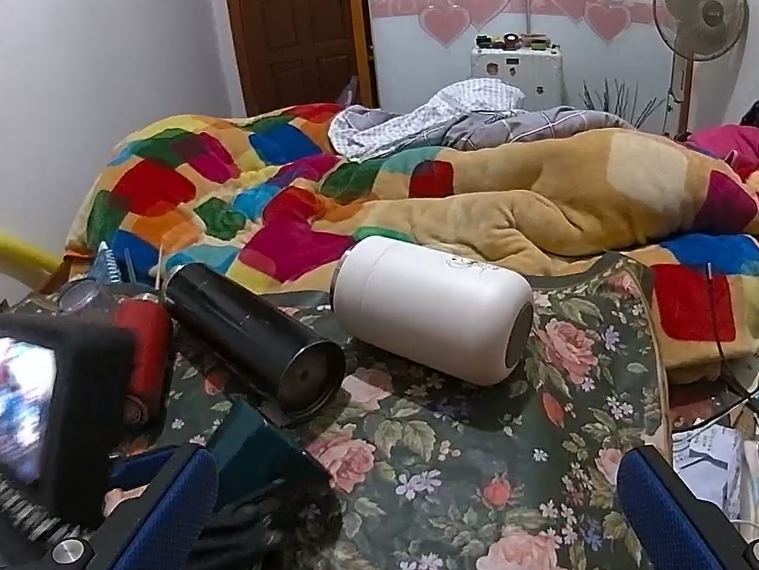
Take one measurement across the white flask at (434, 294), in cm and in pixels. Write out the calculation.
Actual size ≈ 7.9 cm
Edges: (413, 360), (449, 253)
Apparent size = √((449 - 413)² + (360 - 253)²) = 113 px
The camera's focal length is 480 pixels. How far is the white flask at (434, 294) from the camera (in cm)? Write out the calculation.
Depth = focal length × actual size / apparent size = 480 × 7.9 / 113 = 33.6 cm
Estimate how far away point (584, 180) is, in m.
0.623
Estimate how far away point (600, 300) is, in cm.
46.0
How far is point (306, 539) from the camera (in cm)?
26.5
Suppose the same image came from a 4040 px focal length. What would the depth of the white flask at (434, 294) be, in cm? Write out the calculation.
Depth = focal length × actual size / apparent size = 4040 × 7.9 / 113 = 282.4 cm
